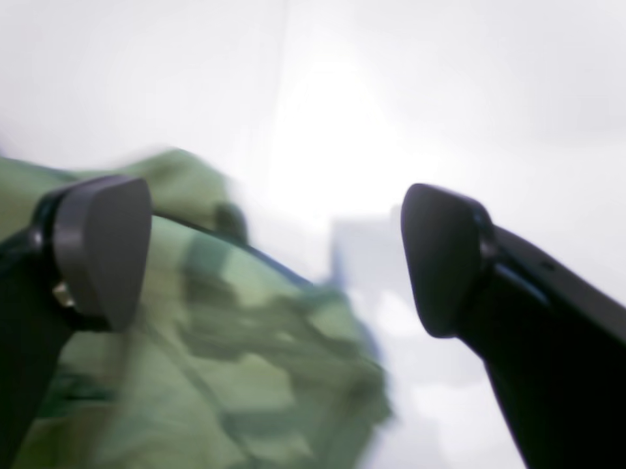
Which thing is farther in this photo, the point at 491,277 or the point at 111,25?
the point at 111,25

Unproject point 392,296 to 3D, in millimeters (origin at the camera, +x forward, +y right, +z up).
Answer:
(196, 41, -33)

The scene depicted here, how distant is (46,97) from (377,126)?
0.190m

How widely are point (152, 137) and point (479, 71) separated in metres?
0.169

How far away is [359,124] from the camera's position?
18.3cm

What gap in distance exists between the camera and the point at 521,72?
0.175 m

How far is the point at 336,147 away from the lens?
0.185m

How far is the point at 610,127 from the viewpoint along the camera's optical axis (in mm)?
176

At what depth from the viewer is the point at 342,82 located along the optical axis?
181 mm

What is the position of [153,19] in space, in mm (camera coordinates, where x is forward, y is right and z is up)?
(183, -86, 116)

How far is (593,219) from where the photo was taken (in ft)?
0.600

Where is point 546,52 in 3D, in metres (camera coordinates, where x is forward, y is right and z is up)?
(0.173, 0.104, 0.082)

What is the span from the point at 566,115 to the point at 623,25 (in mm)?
42

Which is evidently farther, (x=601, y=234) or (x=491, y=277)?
(x=601, y=234)

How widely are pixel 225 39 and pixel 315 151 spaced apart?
0.075 metres

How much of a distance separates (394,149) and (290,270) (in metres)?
0.082

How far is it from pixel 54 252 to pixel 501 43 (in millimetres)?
197

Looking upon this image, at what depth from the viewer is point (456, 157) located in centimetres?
18.2

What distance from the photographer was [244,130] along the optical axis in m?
0.187

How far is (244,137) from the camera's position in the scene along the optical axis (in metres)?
0.188
